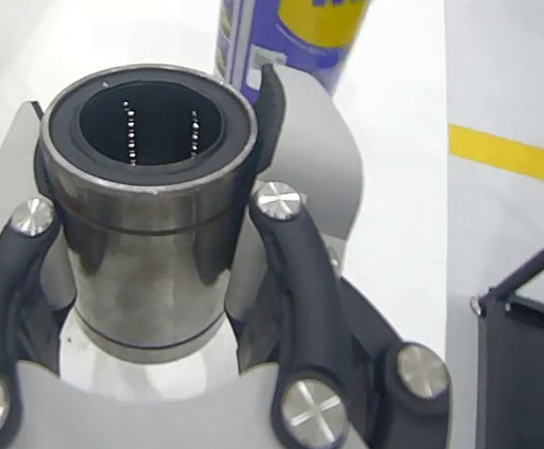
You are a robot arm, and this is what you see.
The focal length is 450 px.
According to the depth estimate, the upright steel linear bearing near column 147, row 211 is 8.7 cm from the camera.
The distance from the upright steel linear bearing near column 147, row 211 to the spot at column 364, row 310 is 4.4 cm.
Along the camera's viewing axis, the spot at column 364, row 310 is 9.2 cm out.
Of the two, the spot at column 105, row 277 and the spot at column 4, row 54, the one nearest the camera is the spot at column 105, row 277.
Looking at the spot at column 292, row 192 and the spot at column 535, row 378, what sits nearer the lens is the spot at column 292, row 192.
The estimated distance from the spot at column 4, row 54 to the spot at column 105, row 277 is 26.5 cm.
